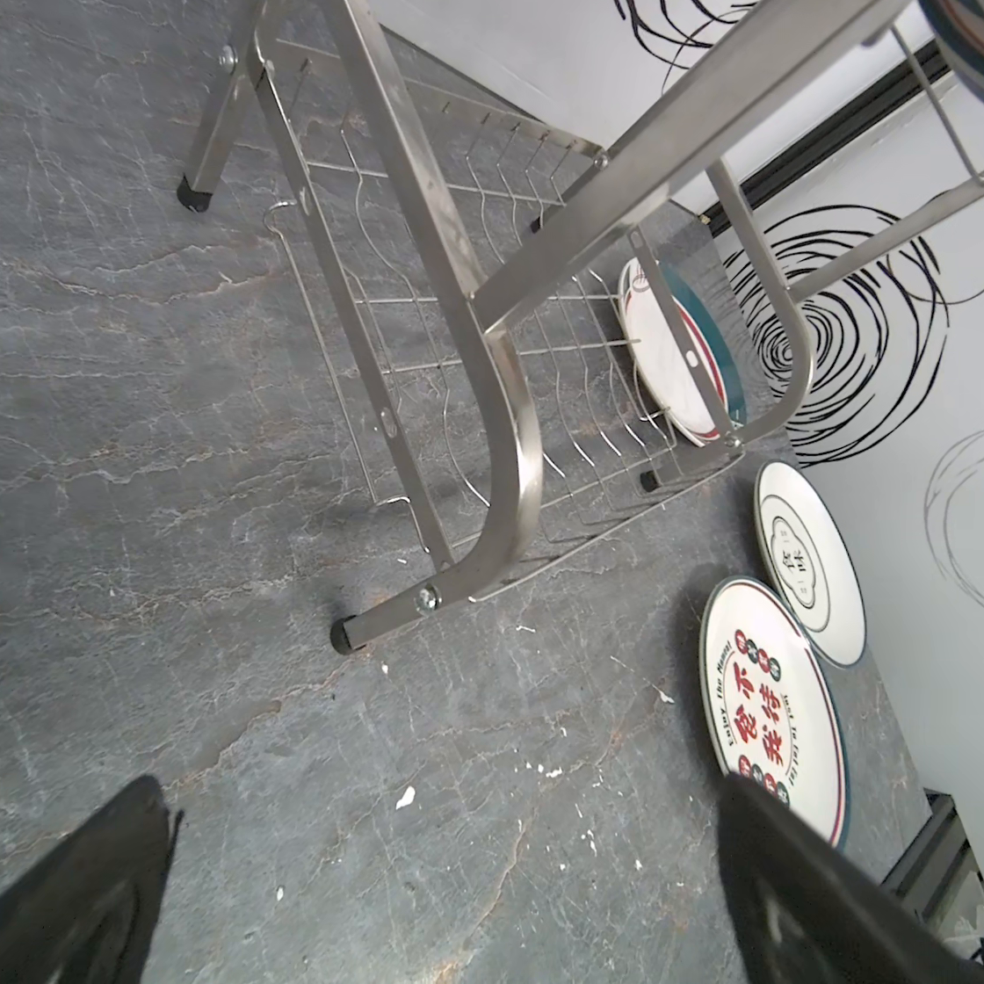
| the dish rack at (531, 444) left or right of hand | right |
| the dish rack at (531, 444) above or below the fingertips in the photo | above |
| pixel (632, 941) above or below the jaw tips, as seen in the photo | below |
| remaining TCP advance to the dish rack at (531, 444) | 0.101 metres |
